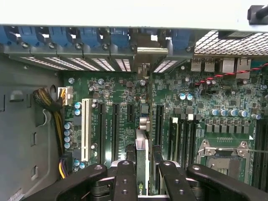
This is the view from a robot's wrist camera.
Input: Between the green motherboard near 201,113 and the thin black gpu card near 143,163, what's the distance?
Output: about 13.8 centimetres
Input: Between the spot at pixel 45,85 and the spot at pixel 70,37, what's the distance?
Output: about 10.5 centimetres
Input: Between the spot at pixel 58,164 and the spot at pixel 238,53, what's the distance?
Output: about 27.7 centimetres
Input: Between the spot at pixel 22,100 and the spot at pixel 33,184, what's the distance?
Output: about 9.7 centimetres
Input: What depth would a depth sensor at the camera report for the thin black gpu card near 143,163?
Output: about 13.4 centimetres
